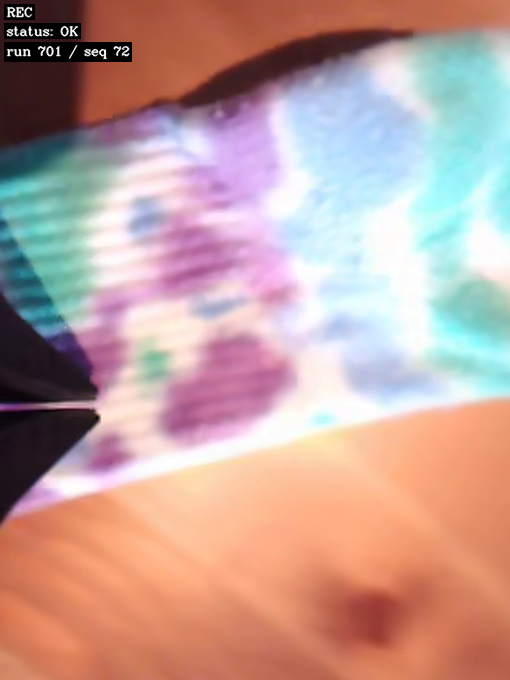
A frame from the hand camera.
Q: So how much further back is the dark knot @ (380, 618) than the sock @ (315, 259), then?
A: ~3 cm
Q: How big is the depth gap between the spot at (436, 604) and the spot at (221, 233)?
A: ~3 cm
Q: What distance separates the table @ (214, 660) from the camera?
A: ~16 cm
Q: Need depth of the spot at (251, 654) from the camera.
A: ~17 cm
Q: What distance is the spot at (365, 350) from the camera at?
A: ~14 cm
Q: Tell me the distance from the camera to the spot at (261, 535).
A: ~16 cm
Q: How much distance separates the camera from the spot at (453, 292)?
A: ~14 cm
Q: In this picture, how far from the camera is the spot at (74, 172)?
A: ~13 cm
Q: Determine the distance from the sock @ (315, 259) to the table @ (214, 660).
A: ~11 cm
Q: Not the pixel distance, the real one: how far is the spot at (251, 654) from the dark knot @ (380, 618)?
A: ~3 cm
